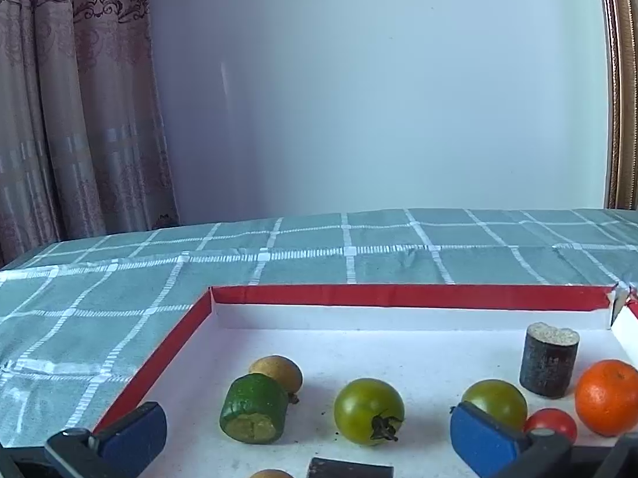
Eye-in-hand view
(1) Would sliding the cherry tomato at pixel x=368, y=406 a little leftward in the image bring it nearer to the dark cut cylinder at pixel x=549, y=356?
Options: yes | no
Solution: no
(2) Is this statement true or false: the cherry tomato at pixel x=368, y=406 is not to the left of the orange at pixel x=610, y=395?
Options: false | true
Solution: false
